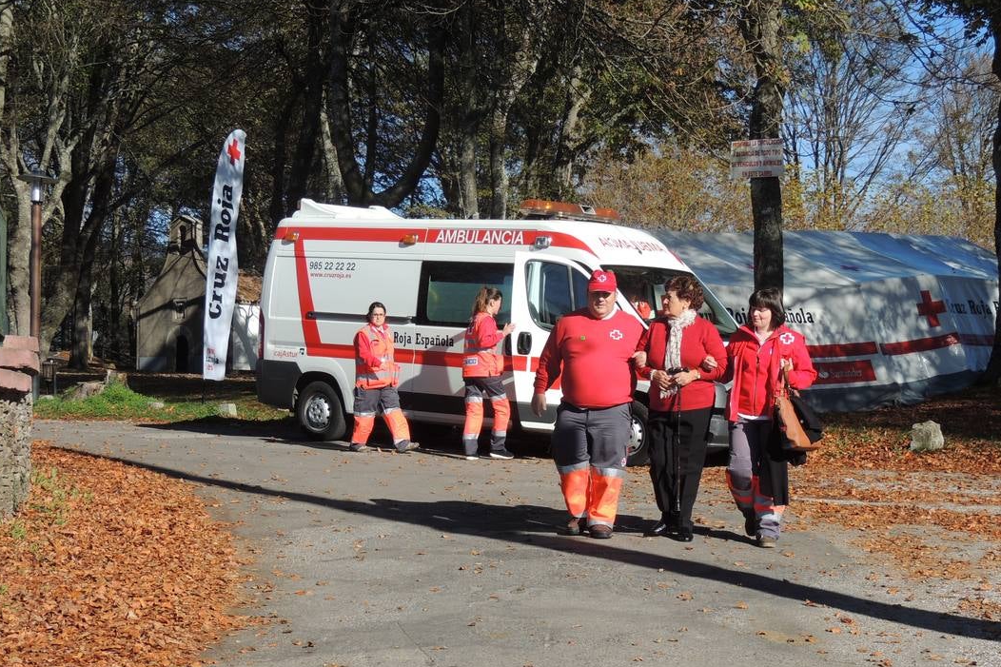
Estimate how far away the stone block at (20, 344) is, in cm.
1038.7
